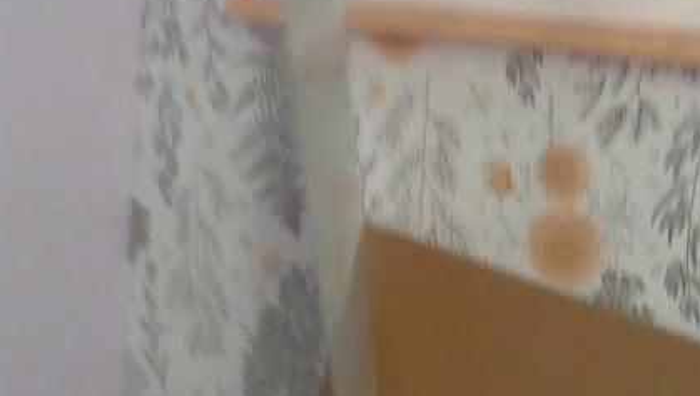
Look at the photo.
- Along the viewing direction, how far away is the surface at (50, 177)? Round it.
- about 57 cm
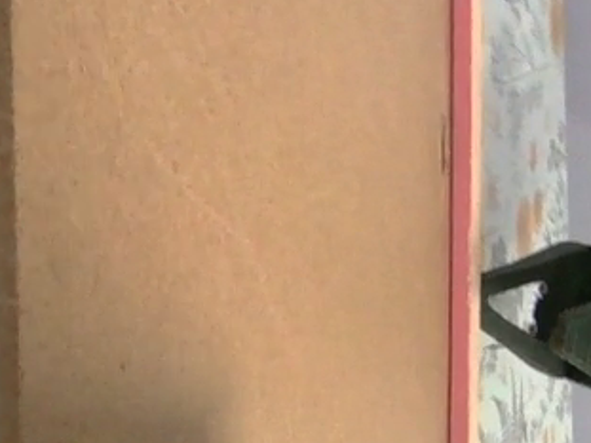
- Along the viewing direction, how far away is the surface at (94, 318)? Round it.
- about 9 cm
